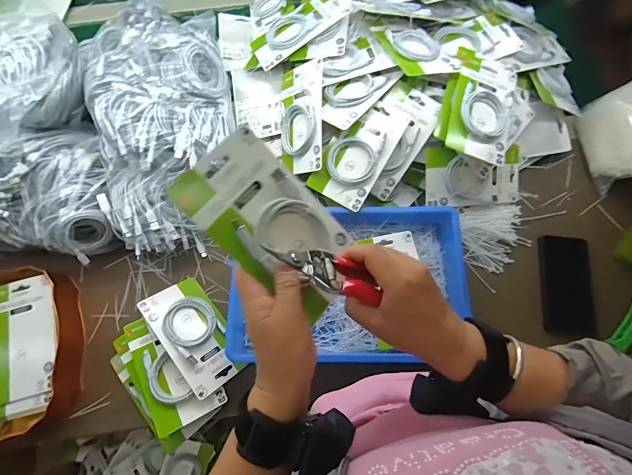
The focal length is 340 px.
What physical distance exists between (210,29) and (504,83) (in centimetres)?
50.6

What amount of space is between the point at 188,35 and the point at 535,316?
0.752 metres

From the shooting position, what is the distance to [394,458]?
235mm

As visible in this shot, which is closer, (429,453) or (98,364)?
(429,453)

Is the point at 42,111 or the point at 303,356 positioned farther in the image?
the point at 42,111

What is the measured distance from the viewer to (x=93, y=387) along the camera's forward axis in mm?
543

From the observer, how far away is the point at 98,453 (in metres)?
0.867

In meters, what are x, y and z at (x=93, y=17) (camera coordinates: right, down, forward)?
(-0.517, -0.511, 0.790)

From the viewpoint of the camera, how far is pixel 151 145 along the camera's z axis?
53.7cm

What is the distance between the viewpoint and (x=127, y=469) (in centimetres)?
79.7

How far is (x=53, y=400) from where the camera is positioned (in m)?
0.495

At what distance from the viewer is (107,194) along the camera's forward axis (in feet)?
1.844

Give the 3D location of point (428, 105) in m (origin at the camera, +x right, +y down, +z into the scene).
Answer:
(0.188, -0.218, 0.564)

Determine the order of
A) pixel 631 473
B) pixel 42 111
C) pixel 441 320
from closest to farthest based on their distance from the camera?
pixel 631 473 → pixel 441 320 → pixel 42 111

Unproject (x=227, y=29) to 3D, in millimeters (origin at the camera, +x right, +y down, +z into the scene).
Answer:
(-188, -444, 725)

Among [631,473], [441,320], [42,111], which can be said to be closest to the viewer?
[631,473]

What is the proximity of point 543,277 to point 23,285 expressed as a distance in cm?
87.3

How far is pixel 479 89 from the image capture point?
55.5 centimetres

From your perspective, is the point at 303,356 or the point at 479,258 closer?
the point at 303,356

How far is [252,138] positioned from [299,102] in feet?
0.924

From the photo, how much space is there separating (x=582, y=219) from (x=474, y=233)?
204mm

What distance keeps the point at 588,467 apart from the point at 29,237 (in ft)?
2.370

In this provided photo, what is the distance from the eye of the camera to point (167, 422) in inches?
19.18
